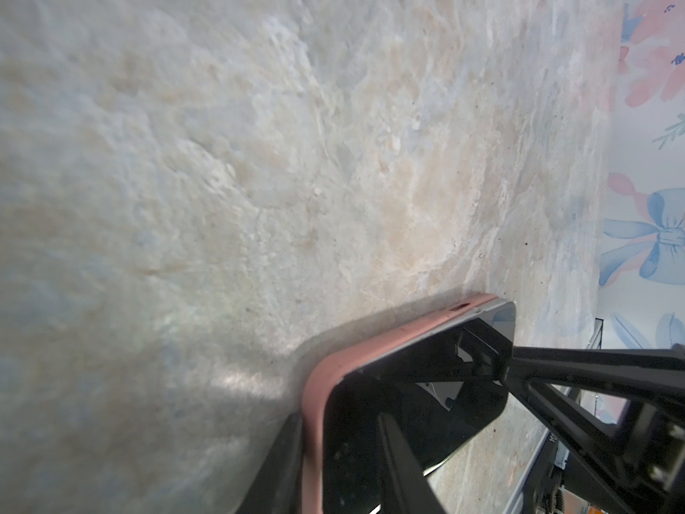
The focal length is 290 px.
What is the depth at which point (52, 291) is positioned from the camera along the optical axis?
6.0cm

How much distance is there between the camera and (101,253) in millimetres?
65

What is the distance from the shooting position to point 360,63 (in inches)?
4.32

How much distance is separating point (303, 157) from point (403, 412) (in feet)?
0.33

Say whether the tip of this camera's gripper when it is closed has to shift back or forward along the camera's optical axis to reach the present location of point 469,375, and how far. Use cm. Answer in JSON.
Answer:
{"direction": "forward", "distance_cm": 5.8}

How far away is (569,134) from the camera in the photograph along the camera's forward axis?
304mm

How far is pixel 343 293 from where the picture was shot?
116mm

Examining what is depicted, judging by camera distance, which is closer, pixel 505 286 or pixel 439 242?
pixel 439 242

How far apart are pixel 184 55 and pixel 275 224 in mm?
46

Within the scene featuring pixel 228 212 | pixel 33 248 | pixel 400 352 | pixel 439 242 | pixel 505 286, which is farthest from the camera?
pixel 505 286

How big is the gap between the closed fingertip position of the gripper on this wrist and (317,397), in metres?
0.01

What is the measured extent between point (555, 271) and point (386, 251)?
0.30 meters

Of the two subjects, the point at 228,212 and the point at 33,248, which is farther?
the point at 228,212

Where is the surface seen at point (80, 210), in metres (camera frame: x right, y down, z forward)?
(-0.057, -0.009, 0.062)

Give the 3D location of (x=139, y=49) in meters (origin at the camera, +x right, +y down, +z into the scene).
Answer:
(-0.046, -0.044, 0.066)

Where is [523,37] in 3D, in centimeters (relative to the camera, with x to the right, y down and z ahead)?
(12.5, -14.1, 20.1)

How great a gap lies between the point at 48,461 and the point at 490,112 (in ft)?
0.78

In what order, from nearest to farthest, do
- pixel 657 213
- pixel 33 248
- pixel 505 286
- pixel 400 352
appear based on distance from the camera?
pixel 33 248 → pixel 400 352 → pixel 505 286 → pixel 657 213

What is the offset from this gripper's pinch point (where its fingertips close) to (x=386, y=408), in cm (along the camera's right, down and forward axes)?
(1.9, 0.2, 1.7)

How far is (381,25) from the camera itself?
115 millimetres

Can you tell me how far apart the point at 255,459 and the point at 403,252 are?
9.9 centimetres

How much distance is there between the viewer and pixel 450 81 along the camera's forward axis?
149 millimetres

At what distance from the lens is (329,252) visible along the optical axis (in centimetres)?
10.9

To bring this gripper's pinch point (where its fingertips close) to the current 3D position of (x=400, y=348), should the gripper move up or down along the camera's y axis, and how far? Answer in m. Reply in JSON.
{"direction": "up", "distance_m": 0.019}

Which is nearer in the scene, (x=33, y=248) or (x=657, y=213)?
(x=33, y=248)

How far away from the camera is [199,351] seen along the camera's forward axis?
8.3 centimetres

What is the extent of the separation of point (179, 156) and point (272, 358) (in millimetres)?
65
